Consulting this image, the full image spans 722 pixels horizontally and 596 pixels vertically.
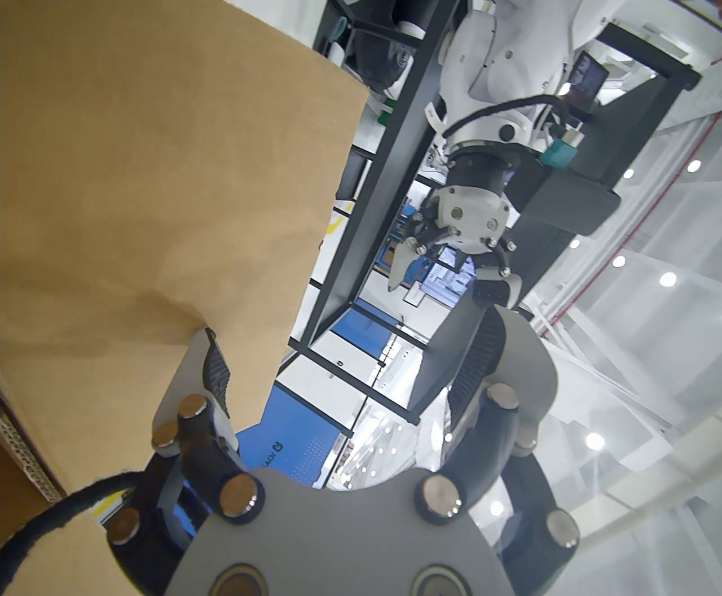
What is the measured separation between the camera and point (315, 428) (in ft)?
8.52

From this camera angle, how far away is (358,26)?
62.4cm

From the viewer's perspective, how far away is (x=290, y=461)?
7.454ft

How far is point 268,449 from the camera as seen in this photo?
2274 mm

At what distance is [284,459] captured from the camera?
2268 millimetres

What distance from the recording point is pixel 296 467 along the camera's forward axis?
2.25 meters

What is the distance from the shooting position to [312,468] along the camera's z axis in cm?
229.5

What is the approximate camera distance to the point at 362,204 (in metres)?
0.53

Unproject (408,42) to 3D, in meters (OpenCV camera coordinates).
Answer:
(0.147, -0.627, 0.607)

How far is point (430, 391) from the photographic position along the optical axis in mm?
648
